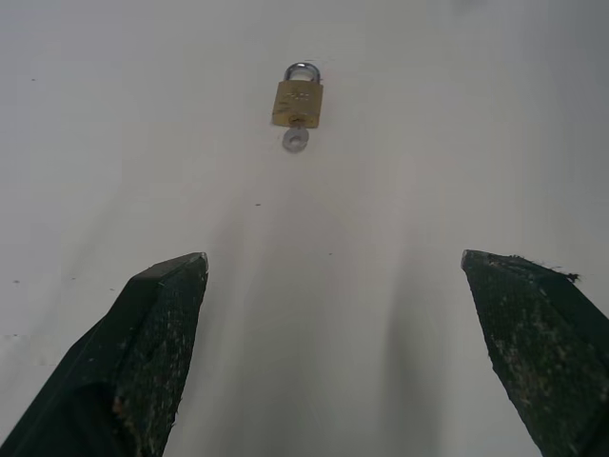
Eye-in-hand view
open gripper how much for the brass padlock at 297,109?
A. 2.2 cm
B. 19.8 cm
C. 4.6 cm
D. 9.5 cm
A.
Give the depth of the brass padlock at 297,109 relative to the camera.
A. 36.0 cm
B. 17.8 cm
B.
